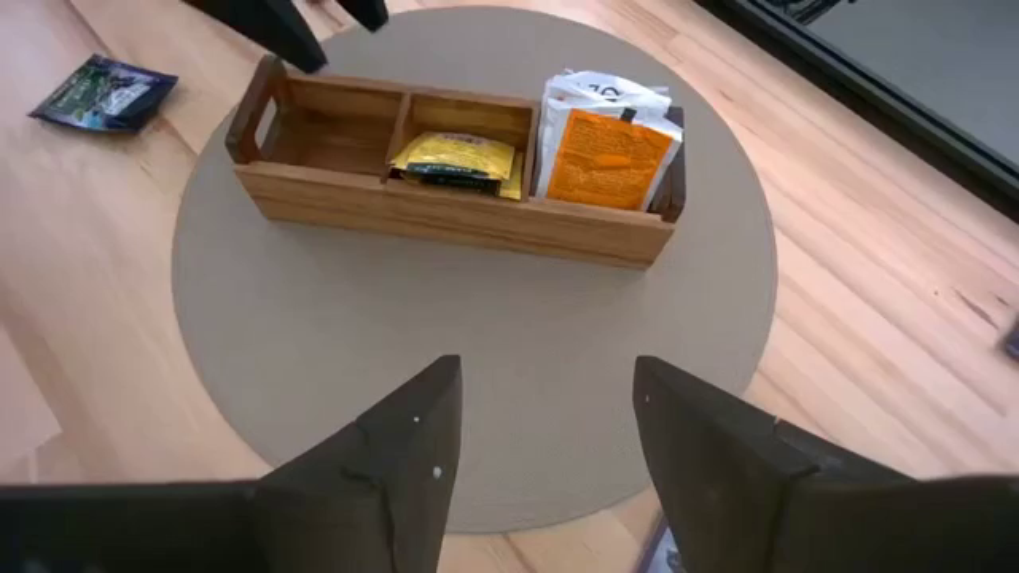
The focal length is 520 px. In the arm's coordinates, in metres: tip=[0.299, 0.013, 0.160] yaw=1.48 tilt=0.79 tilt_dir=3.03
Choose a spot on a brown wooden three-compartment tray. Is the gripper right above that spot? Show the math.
Brown wooden three-compartment tray: pixel (454, 215)
Going straight down, the gripper lands at: (520, 464)
Offset right in the image ≈ -0.037 m
Offset up in the image ≈ 0.130 m
Image right, in the arm's axes = (cos(yaw), sin(yaw)) = (cos(1.48), sin(1.48)) = (0.091, 0.996)
Image up, in the arm's axes = (-sin(yaw), cos(yaw)) = (-0.996, 0.091)
Move = offset right · image right + offset up · image up = -0.037 · (0.091, 0.996) + 0.130 · (-0.996, 0.091) = (-0.133, -0.025) m
Goal = tip + move = (0.299, 0.013) + (-0.133, -0.025) = (0.166, -0.012) m
Length of the move = √((-0.133)² + (-0.025)²) = 0.135 m
Lined up (within 0.02 m)? 0.135 ≥ 0.02, so no
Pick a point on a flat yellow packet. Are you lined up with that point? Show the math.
Flat yellow packet: pixel (457, 159)
Going straight down, the gripper lands at: (520, 464)
Offset right in the image ≈ -0.035 m
Offset up in the image ≈ 0.157 m
Image right, in the arm's axes = (cos(yaw), sin(yaw)) = (cos(1.48), sin(1.48)) = (0.091, 0.996)
Image up, in the arm's axes = (-sin(yaw), cos(yaw)) = (-0.996, 0.091)
Move = offset right · image right + offset up · image up = -0.035 · (0.091, 0.996) + 0.157 · (-0.996, 0.091) = (-0.160, -0.021) m
Goal = tip + move = (0.299, 0.013) + (-0.160, -0.021) = (0.139, -0.008) m
Length of the move = √((-0.160)² + (-0.021)²) = 0.161 m
Lined up (within 0.02 m)? 0.161 ≥ 0.02, so no
